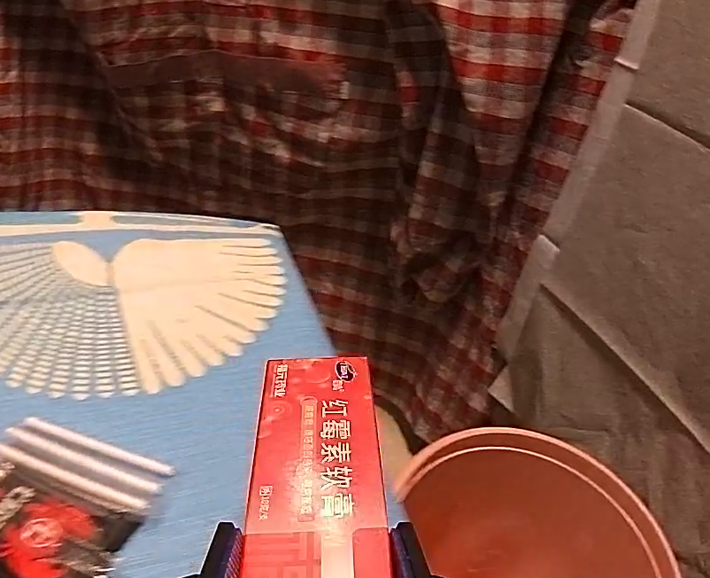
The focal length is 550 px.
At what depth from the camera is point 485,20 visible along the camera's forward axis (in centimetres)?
44.8

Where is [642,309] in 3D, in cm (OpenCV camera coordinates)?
(23.5, 0.7, 40.5)

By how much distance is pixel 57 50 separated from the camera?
596mm

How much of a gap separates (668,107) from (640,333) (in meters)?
0.19

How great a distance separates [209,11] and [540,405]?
1.830 ft

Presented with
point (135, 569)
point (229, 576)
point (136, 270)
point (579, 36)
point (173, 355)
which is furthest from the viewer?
point (579, 36)

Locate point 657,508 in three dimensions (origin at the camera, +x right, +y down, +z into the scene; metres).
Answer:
(0.249, 0.162, 0.365)

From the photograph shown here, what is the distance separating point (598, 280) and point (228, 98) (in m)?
0.45

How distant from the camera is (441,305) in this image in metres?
0.63

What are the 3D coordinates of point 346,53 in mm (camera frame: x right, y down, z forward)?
(-5, -259, 559)

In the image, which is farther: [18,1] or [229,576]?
[18,1]

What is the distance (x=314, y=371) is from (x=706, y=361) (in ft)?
1.09

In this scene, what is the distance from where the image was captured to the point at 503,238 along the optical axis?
563 mm

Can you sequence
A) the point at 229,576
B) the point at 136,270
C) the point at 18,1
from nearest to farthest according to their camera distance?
the point at 229,576 < the point at 136,270 < the point at 18,1

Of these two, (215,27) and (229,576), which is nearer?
(229,576)

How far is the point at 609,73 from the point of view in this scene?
441 mm

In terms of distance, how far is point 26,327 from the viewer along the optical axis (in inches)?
11.97

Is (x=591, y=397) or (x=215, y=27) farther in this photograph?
(x=215, y=27)

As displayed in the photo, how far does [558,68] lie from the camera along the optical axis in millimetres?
491

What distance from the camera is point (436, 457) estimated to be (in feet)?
1.21

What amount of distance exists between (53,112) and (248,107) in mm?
287

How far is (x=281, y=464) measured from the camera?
0.403 ft

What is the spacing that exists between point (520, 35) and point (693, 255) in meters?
0.23
